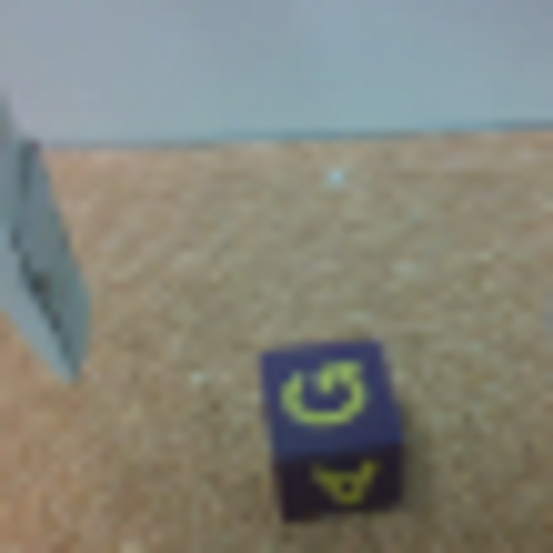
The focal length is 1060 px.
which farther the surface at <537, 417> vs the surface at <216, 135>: surface at <216, 135>
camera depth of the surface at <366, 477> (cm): 28
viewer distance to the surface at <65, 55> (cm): 40
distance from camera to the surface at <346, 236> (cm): 36
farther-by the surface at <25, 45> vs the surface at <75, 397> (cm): 8
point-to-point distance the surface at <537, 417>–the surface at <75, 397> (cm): 14
